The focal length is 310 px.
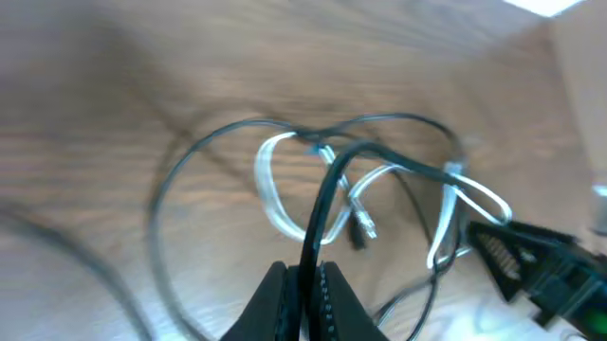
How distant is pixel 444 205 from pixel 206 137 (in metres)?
0.326

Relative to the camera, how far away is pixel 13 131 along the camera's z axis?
0.673 feet

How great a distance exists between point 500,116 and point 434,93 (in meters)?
0.186

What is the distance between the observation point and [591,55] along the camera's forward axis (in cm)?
71.3

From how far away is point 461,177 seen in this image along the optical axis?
0.455m

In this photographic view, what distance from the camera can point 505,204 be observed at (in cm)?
50.5

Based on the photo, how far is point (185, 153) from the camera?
260 mm

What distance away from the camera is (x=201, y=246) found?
252mm

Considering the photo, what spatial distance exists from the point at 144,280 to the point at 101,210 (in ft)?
0.198

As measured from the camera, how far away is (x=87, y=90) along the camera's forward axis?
23.2 centimetres

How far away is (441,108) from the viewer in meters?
0.464

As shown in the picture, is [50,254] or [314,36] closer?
[50,254]

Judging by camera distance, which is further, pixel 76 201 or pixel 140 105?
pixel 140 105

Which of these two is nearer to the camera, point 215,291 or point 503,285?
point 215,291

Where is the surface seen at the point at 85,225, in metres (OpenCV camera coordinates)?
(-0.155, 0.039, 0.215)

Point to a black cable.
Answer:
(327, 189)

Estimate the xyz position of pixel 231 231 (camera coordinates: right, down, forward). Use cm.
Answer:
(-6.4, 5.3, 26.7)

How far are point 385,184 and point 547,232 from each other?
174mm

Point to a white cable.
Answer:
(267,189)
